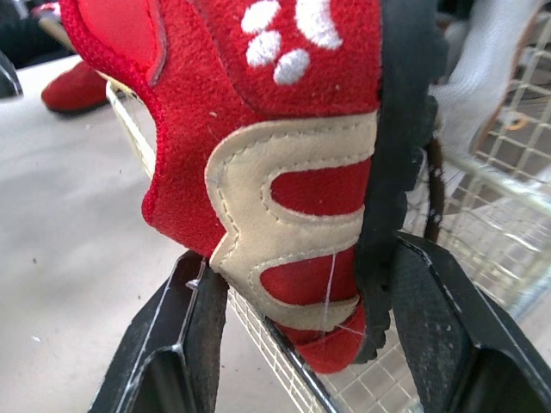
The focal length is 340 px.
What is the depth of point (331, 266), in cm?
8.2
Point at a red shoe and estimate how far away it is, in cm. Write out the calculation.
Location: (70, 101)
Opposite edges: (63, 73), (87, 111)
Size in the image = √((87 − 63)² + (111 − 73)²) = 45 px
True size ≈ 5.5 cm
Distance from the camera = focal length × true size / size in the image = 340 × 5.5 / 45 = 41.6 cm
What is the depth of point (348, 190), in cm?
7.1
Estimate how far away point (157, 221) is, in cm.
7.8
